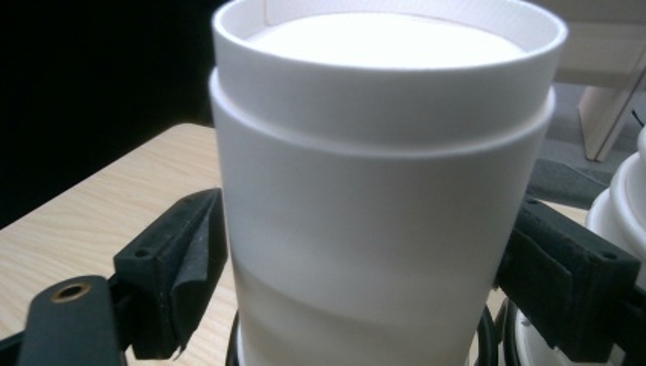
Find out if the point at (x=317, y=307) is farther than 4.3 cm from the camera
yes
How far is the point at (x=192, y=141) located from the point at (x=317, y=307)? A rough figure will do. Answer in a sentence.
As the crow flies, the point at (x=192, y=141) to the point at (x=317, y=307) is 48 cm.
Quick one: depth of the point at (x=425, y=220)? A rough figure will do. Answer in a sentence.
The point at (x=425, y=220) is at a depth of 5 cm.
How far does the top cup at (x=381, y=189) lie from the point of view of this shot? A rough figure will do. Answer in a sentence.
From the viewpoint of this photo, the top cup at (x=381, y=189) is 5 cm away.
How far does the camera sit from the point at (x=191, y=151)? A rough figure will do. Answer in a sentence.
The distance from the camera to the point at (x=191, y=151) is 47 cm.
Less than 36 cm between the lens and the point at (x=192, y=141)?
no
